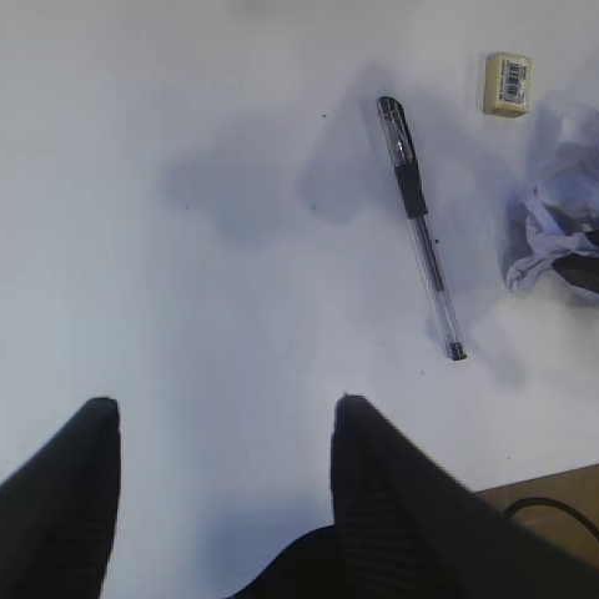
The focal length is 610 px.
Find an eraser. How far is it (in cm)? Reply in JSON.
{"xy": [509, 84], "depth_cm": 34.9}
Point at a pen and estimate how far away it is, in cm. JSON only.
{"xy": [418, 225], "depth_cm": 34.5}
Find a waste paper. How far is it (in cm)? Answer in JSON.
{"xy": [565, 212], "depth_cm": 33.8}
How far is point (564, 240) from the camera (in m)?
0.33
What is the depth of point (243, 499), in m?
0.32
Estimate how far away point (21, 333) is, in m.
0.30
